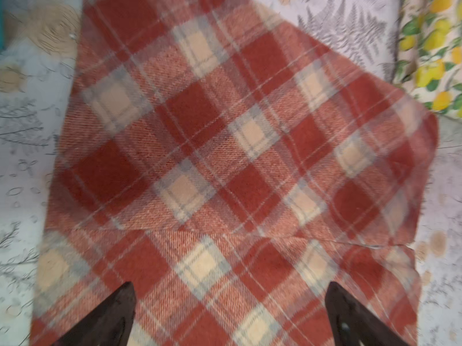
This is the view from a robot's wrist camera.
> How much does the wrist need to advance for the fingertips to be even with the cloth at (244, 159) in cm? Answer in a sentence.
The gripper's remaining advance to be level with the cloth at (244, 159) is 12.4 centimeters.
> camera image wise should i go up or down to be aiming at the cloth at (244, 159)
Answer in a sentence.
In my own camera frame, to point at the cloth at (244, 159) I have to go up.
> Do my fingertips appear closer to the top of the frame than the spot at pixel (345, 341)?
Yes.
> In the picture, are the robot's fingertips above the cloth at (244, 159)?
No.
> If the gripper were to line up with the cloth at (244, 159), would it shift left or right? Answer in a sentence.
To line up with the cloth at (244, 159), the gripper must shift right.
